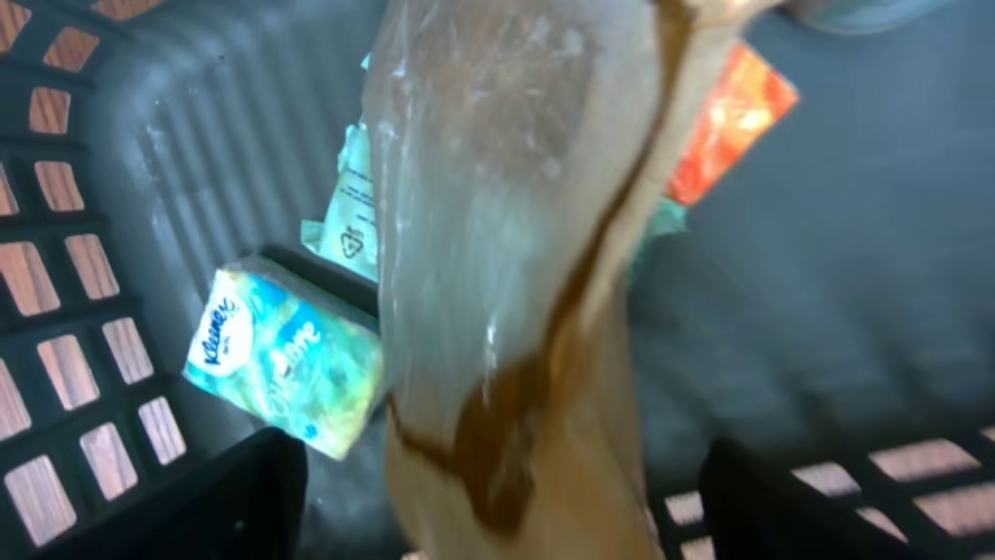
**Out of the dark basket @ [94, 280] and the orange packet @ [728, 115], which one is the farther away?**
the dark basket

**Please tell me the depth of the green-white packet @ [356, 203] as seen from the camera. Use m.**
about 0.180 m

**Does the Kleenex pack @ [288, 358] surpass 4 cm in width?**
yes

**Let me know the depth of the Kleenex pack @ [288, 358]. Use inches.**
about 7.4 in

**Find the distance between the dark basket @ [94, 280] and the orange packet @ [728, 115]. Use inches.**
about 9.3 in

